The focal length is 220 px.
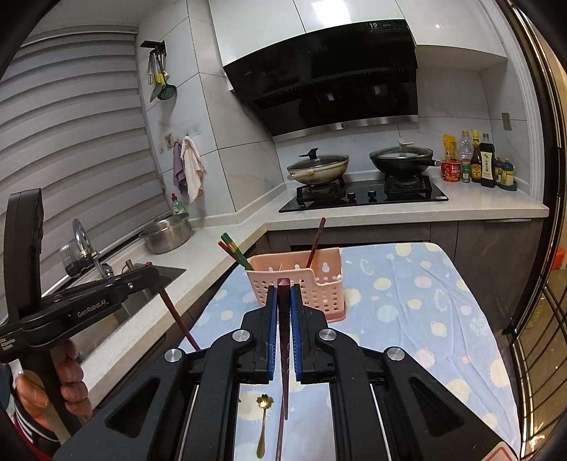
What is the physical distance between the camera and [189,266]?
0.707 m

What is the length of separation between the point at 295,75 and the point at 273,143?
56.8 centimetres

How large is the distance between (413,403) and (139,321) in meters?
0.622

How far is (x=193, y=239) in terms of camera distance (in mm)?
981

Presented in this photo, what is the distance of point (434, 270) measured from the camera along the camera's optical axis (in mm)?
479

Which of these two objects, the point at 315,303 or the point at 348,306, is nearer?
the point at 315,303

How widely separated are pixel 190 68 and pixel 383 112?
1003 millimetres

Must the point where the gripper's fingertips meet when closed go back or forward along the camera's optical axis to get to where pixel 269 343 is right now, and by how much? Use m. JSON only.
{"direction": "back", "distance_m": 0.055}

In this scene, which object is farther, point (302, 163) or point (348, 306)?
point (302, 163)

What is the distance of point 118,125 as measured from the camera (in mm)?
797

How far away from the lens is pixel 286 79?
0.837 m

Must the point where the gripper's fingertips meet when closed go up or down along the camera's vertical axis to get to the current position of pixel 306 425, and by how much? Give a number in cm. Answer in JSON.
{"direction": "down", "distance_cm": 24.6}

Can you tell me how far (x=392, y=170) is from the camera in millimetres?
867

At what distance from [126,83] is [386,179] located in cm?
157.9

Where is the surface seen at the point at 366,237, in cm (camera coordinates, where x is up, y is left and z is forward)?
(0.2, -31.5, 81.0)

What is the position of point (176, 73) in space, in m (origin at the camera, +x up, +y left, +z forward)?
(0.810, 0.534, 0.756)

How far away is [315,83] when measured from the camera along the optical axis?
0.838 meters

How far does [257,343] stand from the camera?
7.5cm

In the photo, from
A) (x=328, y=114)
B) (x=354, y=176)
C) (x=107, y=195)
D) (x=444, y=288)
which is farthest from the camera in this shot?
(x=354, y=176)

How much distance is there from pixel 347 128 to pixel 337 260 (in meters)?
1.038

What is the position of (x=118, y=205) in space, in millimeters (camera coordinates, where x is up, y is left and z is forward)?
(164, 833, 857)

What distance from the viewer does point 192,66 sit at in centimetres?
71.6

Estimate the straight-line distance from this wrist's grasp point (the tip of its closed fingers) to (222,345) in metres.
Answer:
0.065

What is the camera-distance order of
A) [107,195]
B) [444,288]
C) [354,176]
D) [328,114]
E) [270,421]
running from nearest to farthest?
1. [270,421]
2. [444,288]
3. [107,195]
4. [328,114]
5. [354,176]

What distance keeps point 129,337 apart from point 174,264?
0.387m

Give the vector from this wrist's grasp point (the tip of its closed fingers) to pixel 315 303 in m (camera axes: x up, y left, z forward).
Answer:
(-0.093, -0.060, 0.295)

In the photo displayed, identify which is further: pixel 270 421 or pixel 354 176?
pixel 354 176
